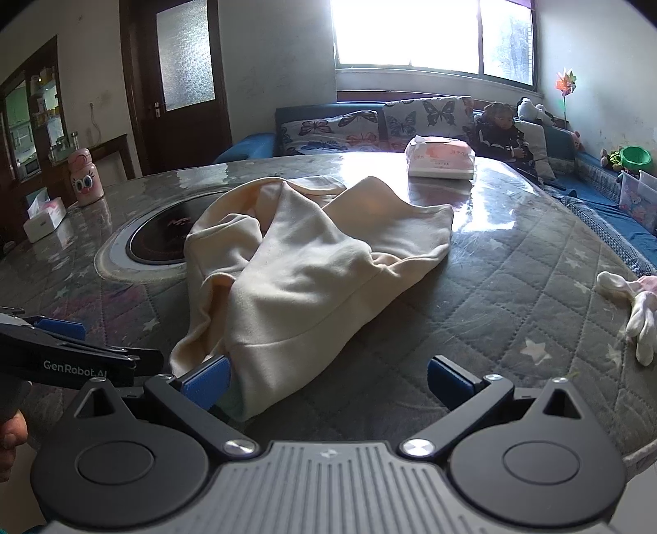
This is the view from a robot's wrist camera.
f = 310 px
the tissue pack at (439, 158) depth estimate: 48cm.
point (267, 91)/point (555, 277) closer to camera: Point (555, 277).
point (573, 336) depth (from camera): 19cm.
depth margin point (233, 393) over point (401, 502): 12cm.
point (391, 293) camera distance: 21cm.
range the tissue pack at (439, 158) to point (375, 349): 41cm.
